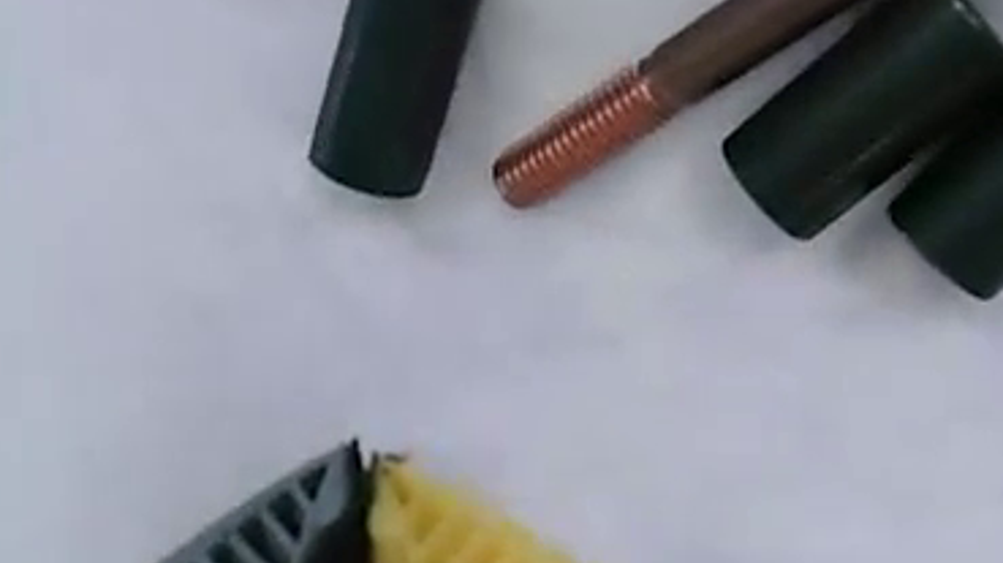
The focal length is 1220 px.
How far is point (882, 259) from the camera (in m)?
0.174
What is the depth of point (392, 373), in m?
0.204
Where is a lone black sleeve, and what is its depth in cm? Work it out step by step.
Position in the image: (398, 61)
Opposite edges: (338, 48), (455, 84)
Span in the image = sqrt((455 - 338)^2 + (84 - 48)^2) = 122 px
Actual span ≈ 1.8 cm
Distance = focal length * actual span / span in the image = 1220 * 1.8 / 122 = 18.0 cm
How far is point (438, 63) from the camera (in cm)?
17.6
